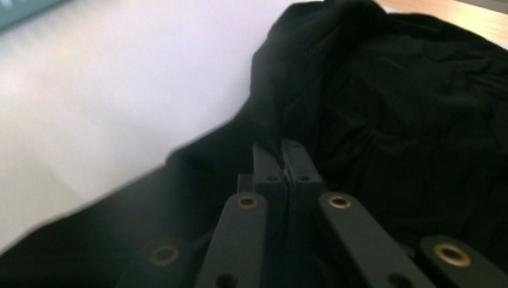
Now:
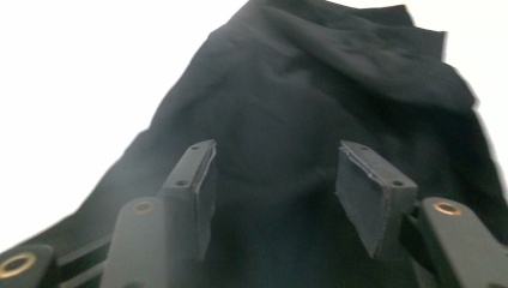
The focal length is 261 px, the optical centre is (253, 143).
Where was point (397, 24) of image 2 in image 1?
out of view
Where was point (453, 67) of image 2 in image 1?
out of view
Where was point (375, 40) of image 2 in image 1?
out of view
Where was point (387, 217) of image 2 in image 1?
on the gripper
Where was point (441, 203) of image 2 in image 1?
on the gripper
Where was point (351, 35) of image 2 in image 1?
out of view
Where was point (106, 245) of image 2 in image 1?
on the gripper
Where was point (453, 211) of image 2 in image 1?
on the gripper
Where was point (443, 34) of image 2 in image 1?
out of view
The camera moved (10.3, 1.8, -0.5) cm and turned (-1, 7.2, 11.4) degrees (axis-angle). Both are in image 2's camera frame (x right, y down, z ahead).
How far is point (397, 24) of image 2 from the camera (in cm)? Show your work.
Match in image 1: out of view, so can't triangulate
Estimated depth ≈ 24.9 cm
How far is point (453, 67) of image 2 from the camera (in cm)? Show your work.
Match in image 1: out of view, so can't triangulate
Estimated depth ≈ 21.3 cm
